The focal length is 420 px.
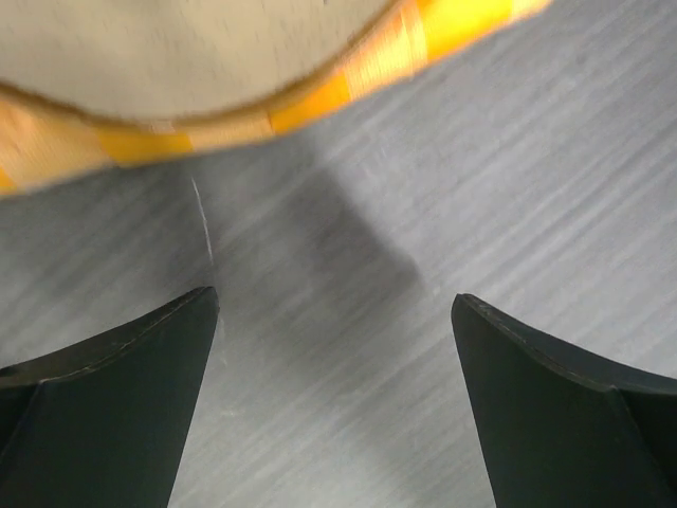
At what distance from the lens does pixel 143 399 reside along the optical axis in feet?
0.32

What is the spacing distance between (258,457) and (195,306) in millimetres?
88

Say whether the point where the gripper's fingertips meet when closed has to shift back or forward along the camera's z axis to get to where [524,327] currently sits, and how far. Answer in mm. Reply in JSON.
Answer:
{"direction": "back", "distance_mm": 42}

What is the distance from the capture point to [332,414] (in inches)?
7.10

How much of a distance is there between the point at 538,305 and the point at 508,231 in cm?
4.1

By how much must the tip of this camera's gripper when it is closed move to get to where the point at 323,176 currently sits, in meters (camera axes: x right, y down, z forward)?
(-0.003, -0.046, 0.003)

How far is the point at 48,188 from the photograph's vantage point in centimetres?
13.5

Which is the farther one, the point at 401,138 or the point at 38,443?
the point at 401,138

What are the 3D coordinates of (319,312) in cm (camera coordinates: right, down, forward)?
(-0.8, 2.4, 16.7)

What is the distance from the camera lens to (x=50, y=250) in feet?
0.46

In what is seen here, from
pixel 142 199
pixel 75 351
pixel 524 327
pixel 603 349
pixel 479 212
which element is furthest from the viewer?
pixel 603 349

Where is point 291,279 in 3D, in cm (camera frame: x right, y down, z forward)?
(-1.9, 1.0, 16.1)

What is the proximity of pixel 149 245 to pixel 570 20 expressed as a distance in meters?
0.18

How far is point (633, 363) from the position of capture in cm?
20.9

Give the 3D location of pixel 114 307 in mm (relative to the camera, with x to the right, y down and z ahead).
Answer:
(-82, 20, 150)

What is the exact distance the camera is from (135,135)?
111 millimetres

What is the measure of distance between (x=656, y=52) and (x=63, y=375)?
22.6 centimetres

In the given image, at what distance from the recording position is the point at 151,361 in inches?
3.94

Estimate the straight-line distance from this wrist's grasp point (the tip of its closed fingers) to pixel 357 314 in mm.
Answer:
24

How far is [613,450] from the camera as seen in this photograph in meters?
0.06

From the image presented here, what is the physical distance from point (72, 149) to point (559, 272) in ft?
0.62

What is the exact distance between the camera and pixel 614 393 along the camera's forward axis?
63 millimetres

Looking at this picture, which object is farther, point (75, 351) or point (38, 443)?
point (75, 351)

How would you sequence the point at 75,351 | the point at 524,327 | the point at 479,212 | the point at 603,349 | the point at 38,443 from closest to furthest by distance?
the point at 38,443, the point at 75,351, the point at 524,327, the point at 479,212, the point at 603,349

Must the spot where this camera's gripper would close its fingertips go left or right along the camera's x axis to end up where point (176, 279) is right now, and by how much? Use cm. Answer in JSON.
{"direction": "left", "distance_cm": 5.7}

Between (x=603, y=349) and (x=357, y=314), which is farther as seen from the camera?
(x=603, y=349)

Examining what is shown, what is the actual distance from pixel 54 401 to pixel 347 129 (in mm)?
119
